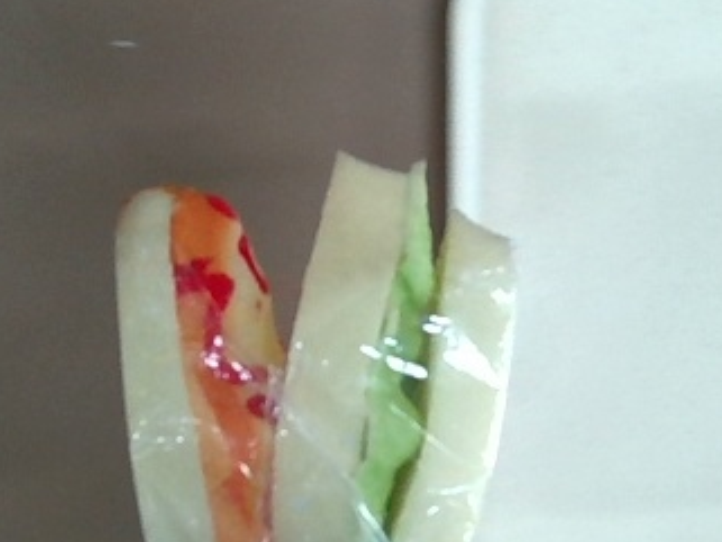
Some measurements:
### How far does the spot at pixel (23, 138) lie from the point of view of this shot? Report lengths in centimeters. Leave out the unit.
24.6

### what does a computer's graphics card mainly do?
renders images for the display

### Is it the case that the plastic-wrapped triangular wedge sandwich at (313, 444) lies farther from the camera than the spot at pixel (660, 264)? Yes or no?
no

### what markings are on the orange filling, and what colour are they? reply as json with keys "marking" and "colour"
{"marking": "irregular blotches", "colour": "red"}

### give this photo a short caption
wrapped sandwich up close

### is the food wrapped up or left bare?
it's wrapped up in clear, shiny plastic.

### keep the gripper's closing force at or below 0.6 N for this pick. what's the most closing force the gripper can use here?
the closing force can go up to 0.6 N.

